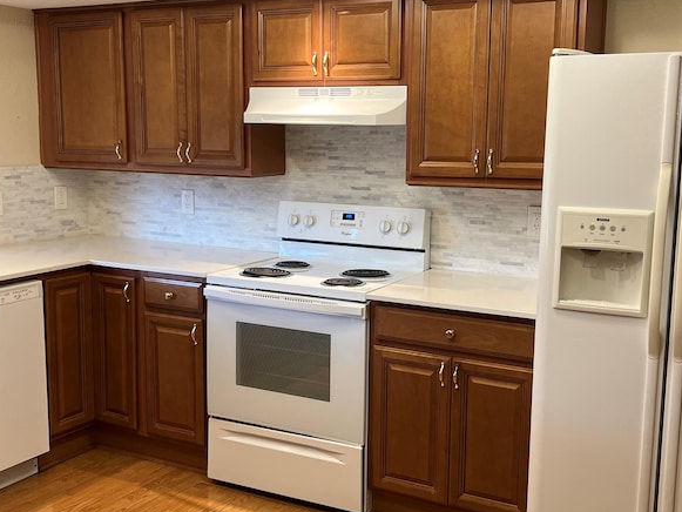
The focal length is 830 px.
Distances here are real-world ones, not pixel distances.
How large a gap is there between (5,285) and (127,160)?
876 mm

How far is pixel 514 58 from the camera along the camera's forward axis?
2949mm

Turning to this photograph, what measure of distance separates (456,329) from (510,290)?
345mm

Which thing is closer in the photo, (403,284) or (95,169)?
(403,284)

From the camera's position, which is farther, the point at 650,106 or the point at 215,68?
the point at 215,68

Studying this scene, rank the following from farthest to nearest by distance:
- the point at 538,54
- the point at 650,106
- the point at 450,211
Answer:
the point at 450,211, the point at 538,54, the point at 650,106

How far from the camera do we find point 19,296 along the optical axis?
130 inches

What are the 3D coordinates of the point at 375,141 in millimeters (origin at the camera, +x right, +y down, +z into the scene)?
(147, -493, 3559)

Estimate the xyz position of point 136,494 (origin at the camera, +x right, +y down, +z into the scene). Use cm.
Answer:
(-83, 97, 339)

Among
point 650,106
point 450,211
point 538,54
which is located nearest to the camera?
point 650,106

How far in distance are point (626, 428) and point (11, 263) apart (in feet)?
8.18

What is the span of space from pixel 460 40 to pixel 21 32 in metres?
2.21

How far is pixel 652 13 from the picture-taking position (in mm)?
3015

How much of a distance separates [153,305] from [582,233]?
1905 millimetres

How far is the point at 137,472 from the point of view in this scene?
359cm

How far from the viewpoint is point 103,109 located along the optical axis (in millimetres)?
3873

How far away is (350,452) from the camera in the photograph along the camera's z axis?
3103mm

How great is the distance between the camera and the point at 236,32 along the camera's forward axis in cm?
346

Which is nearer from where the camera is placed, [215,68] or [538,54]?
[538,54]

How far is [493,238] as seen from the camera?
11.1ft

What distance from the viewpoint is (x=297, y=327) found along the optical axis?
3139 millimetres

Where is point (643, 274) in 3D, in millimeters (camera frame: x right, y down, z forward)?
(841, 51, 2293)

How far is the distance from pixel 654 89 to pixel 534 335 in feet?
2.89
